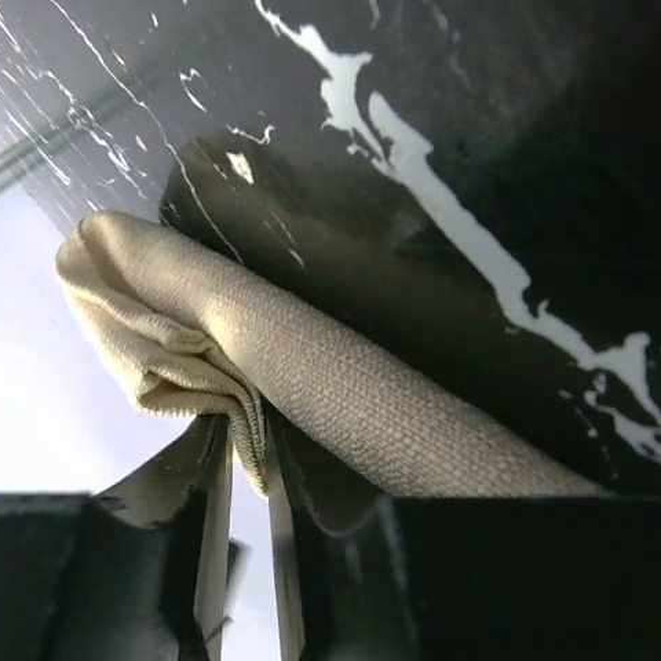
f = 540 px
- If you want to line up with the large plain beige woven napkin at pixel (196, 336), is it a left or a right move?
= left
